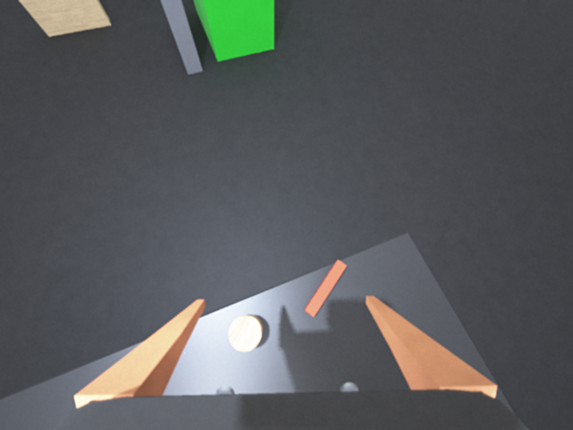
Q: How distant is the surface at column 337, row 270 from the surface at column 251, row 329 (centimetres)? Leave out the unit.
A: 14
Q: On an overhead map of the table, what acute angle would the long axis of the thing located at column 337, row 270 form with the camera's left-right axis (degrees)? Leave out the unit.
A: 53
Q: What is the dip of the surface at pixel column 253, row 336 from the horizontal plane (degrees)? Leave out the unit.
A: 1
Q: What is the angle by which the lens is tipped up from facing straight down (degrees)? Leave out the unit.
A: 21
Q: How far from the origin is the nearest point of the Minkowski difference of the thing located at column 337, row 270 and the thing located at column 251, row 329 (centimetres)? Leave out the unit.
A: 6
